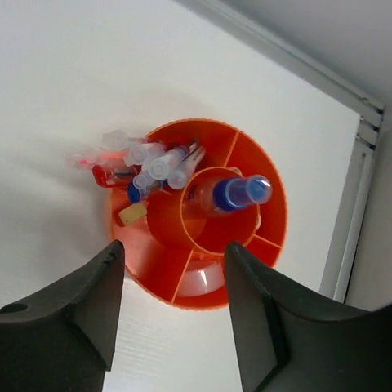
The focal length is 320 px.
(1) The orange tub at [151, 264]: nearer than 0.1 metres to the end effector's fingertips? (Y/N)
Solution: N.
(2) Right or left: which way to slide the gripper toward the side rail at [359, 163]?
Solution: Right.
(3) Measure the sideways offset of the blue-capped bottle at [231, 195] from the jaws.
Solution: 1.4 inches right.
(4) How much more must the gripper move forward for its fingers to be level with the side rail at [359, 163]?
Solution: 10.0 inches.
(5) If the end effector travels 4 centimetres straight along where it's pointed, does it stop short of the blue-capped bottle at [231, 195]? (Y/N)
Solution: Y.
